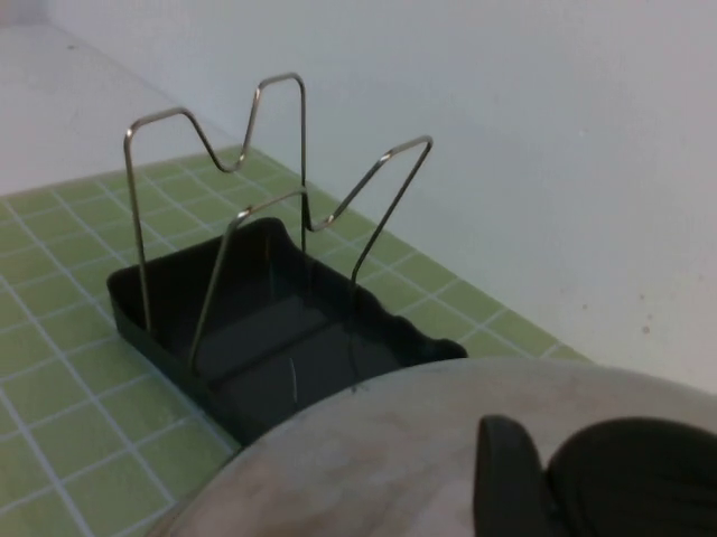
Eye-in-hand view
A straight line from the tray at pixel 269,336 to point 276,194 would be 21.1 cm long.
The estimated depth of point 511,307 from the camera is 51.9 cm.
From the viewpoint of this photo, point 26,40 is 95.0 cm away.
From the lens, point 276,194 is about 64.3 cm away.
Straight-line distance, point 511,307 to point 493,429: 42.2 cm.
